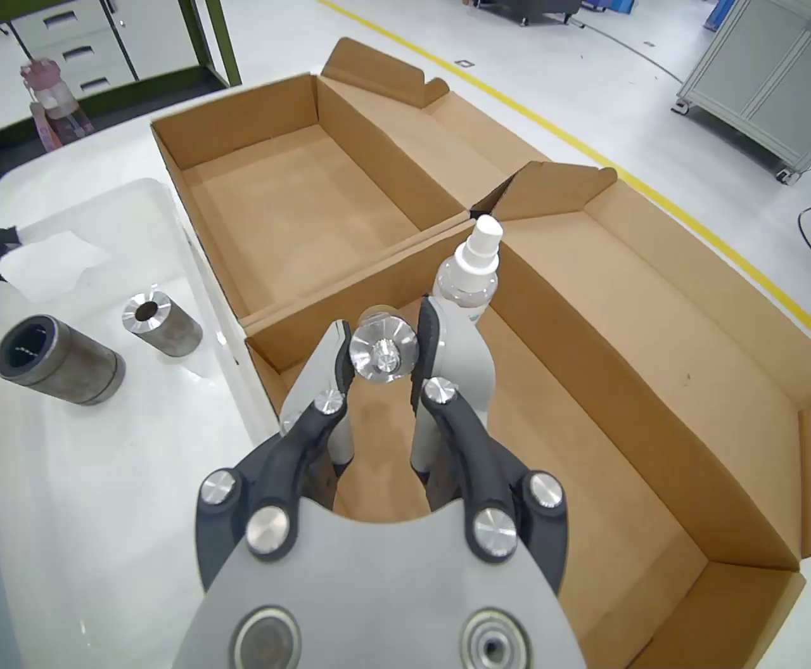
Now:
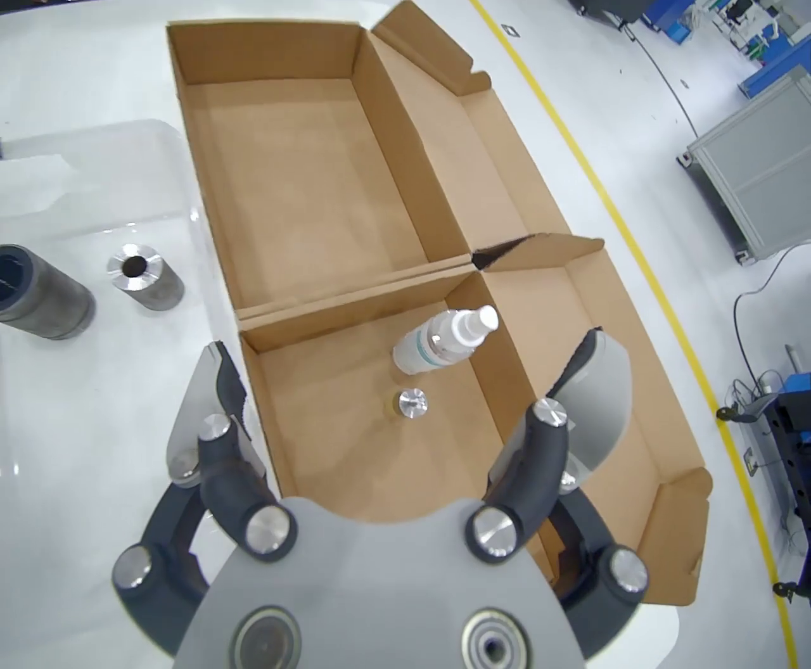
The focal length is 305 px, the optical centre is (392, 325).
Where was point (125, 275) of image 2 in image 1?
[139, 320]
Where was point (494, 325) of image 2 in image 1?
[498, 235]
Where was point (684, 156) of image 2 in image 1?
[678, 104]
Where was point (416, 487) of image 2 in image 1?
hidden
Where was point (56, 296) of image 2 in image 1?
[81, 355]
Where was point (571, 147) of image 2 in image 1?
[559, 137]
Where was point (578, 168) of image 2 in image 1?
[573, 151]
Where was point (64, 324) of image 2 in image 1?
[94, 384]
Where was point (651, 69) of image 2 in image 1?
[610, 44]
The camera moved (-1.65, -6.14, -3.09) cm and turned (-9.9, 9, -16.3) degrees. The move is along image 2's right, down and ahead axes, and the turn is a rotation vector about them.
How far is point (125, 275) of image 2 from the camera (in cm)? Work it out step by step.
In image 1: (139, 320)
Lens distortion: small
Without the rotation = (139, 320) rotated by (9.9, -9, 16.3) degrees = (55, 167)
Parallax in y = 167 - 275 = -108 px
Pixels from centre = 167 - 325 = -158 px
Depth = (focal length × move down - pixels from centre × move ahead) / parallax = (305 × (-6.14) - (-158) × (-3.09)) / (-108) = (-1872.7 - 488.22) / (-108) = -2360.92 / (-108) = 21.9 cm
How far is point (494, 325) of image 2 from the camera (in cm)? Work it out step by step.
In image 1: (498, 235)
Lens distortion: small
Without the rotation = (498, 235) rotated by (9.9, -9, 16.3) degrees = (480, 209)
Parallax in y = 209 - 325 = -116 px
Pixels from centre = 209 - 325 = -116 px
Depth = (focal length × move down - pixels from centre × move ahead) / parallax = (305 × (-6.14) - (-116) × (-3.09)) / (-116) = (-1872.7 - 358.44) / (-116) = -2231.14 / (-116) = 19.2 cm
